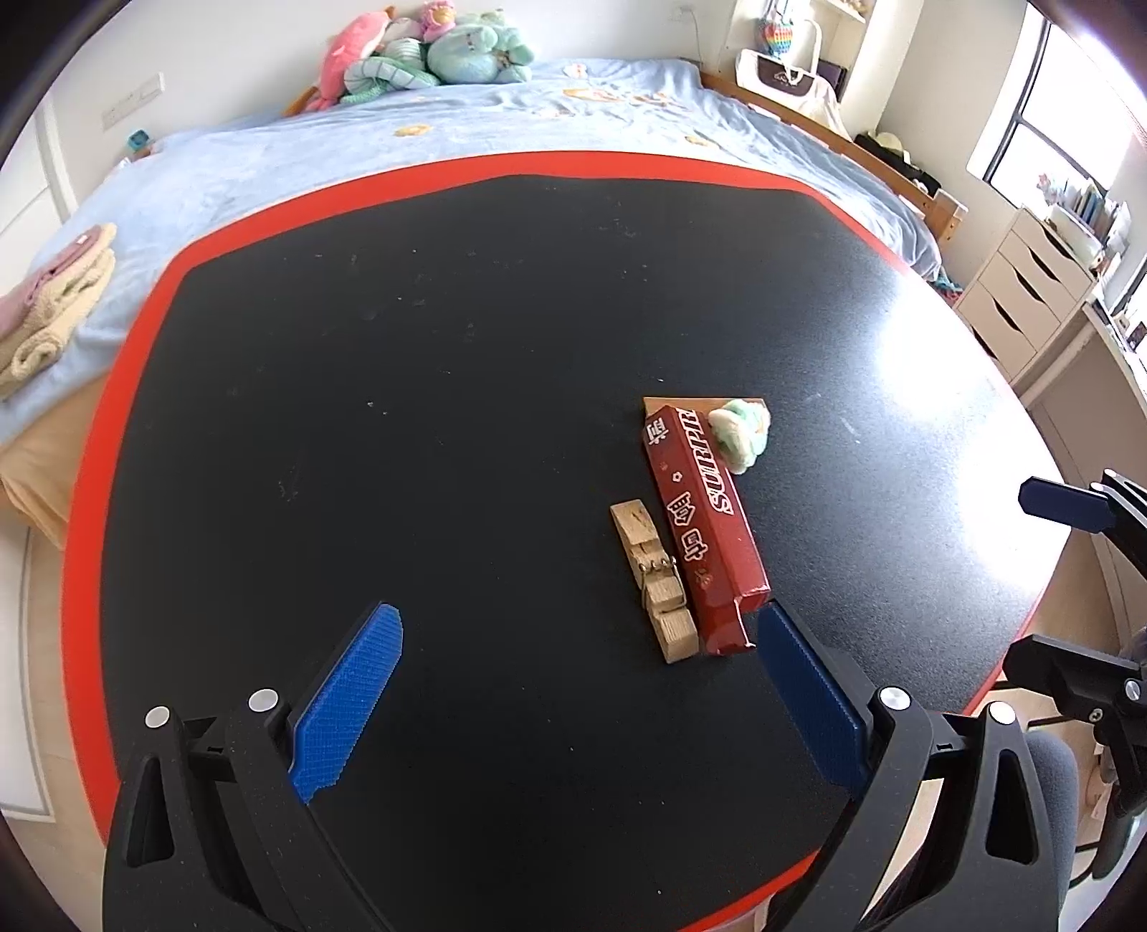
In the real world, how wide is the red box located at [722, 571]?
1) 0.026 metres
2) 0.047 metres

1

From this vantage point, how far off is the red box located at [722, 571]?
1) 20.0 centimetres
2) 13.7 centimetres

2

